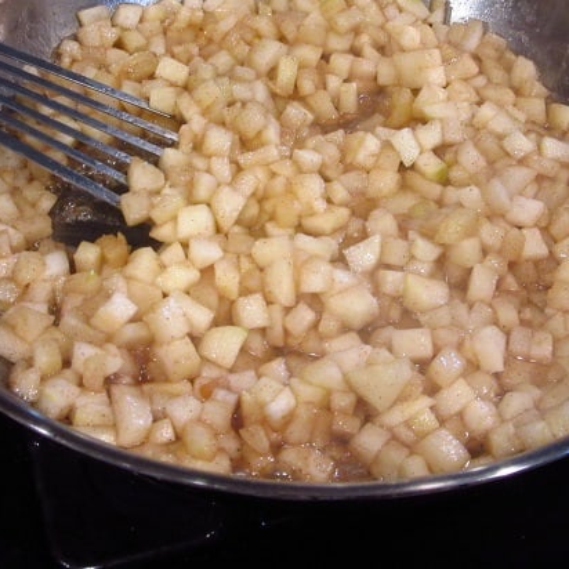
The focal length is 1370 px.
the cooked apple mixture located at (x=319, y=245)–the apple chunk located at (x=380, y=381) distance: 59 millimeters
pixel (x=182, y=361)–pixel (x=210, y=452) distance: 36 millimeters
pixel (x=225, y=417)–pixel (x=550, y=199) distance: 152 millimeters
the cooked apple mixture depth: 464 millimeters
viewer distance to the apple chunk located at (x=380, y=381): 425 millimeters
pixel (x=550, y=199) depth value: 494 millimeters
estimated depth of pixel (x=182, y=361): 432 millimeters
depth to pixel (x=210, y=452): 407 millimeters
